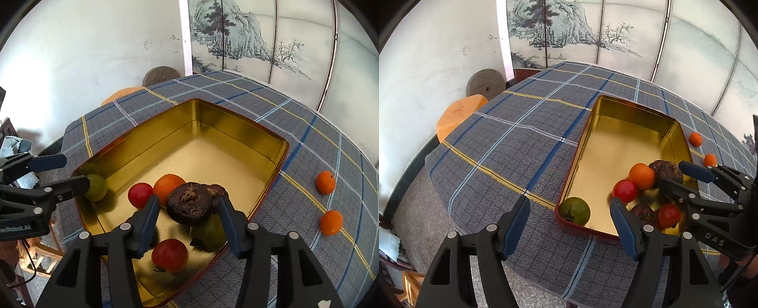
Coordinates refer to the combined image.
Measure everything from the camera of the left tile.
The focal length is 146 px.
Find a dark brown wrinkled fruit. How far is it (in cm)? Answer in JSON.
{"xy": [189, 205], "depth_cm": 10.3}
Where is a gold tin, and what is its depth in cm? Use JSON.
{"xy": [237, 123], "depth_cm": 20.8}
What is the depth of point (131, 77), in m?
1.289
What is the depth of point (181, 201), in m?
0.105
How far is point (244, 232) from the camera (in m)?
0.072
